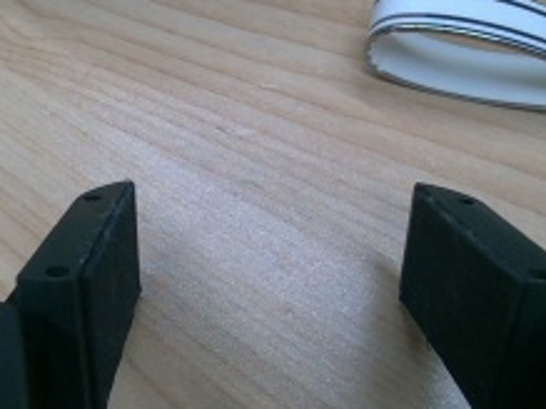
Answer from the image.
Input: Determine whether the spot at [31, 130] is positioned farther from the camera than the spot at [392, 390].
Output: Yes.
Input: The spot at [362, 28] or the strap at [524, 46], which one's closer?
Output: The strap at [524, 46].
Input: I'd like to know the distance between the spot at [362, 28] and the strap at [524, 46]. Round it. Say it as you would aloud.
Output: Four centimetres.
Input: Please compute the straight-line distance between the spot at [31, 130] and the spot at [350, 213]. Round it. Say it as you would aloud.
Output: Eight centimetres.
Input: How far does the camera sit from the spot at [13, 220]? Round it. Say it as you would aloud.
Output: Eleven centimetres.
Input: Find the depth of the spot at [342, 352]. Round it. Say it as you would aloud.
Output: Ten centimetres.
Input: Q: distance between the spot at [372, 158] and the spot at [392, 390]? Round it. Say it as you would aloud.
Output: Five centimetres.
